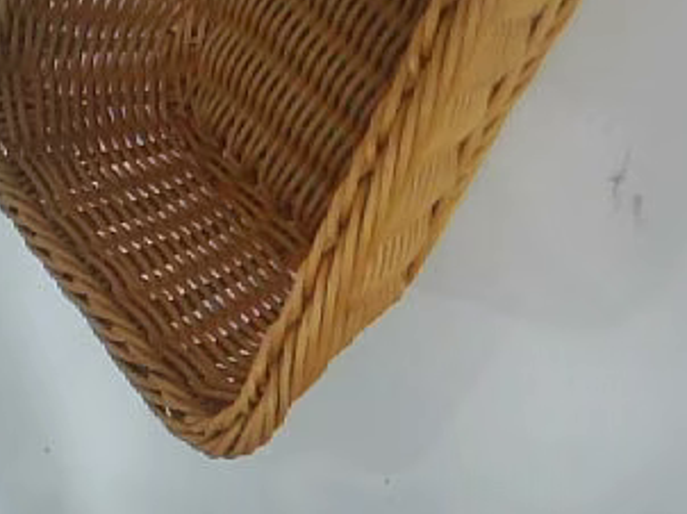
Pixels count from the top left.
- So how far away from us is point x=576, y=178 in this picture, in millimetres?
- roughly 338 millimetres
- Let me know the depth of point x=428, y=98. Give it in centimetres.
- roughly 26.8 centimetres
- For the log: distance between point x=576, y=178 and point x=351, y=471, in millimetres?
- roughly 140 millimetres
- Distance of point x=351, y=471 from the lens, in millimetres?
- roughly 414 millimetres
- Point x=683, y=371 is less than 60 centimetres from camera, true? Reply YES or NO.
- YES
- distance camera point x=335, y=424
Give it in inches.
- roughly 16.4 inches
